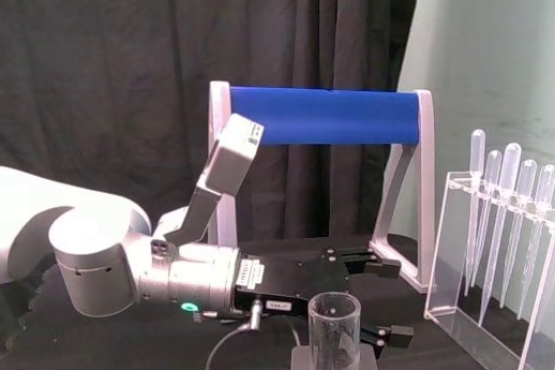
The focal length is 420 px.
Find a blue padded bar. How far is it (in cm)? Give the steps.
Location: (297, 117)
Opposite edges: (324, 90), (324, 144)
Span in the image = 144 - 90 = 54 px
True span ≈ 6.7 cm
Distance = focal length * true span / span in the image = 420 * 6.7 / 54 = 52.1 cm
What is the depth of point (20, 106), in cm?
109.0
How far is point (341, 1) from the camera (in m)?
0.83
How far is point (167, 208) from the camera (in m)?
1.21
